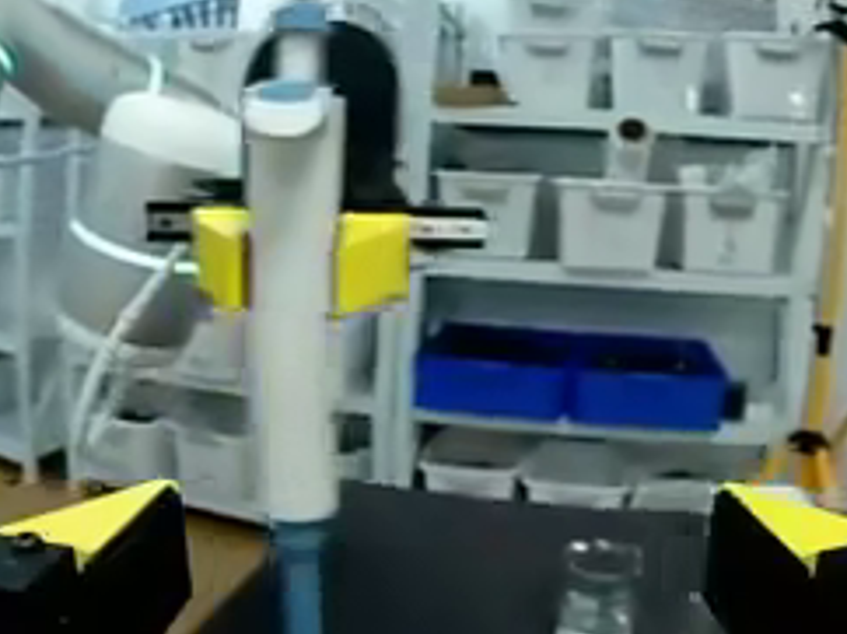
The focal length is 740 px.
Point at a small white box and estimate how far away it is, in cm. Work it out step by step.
Pixel: (544, 64)
Opposite edges: (502, 73), (593, 73)
Apparent size = 593 - 502 = 91 px
True size ≈ 25.9 cm
Depth = focal length * true size / apparent size = 740 * 25.9 / 91 = 210.6 cm
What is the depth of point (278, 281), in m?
0.189
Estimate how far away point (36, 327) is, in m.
2.567
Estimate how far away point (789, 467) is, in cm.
177.6
